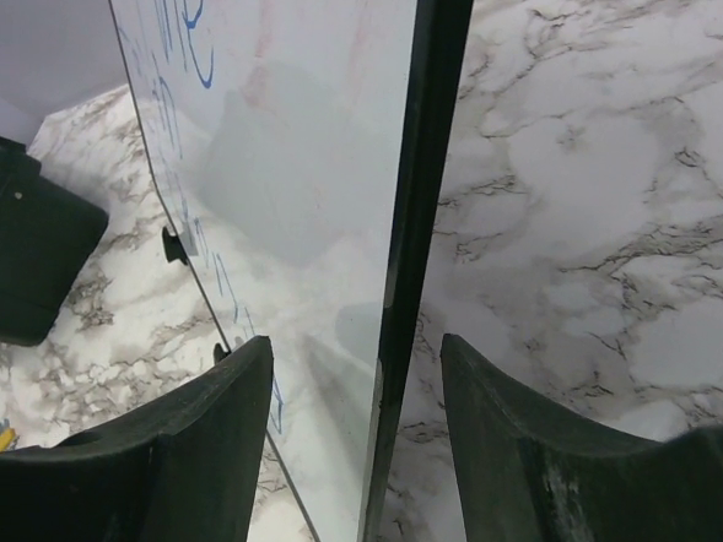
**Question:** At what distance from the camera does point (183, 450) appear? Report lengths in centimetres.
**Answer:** ~7.9 centimetres

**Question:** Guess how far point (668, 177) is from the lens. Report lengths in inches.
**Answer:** ~9.1 inches

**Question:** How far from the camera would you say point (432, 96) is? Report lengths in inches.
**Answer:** ~2.6 inches

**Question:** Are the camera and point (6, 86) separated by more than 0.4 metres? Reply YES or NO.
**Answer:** YES

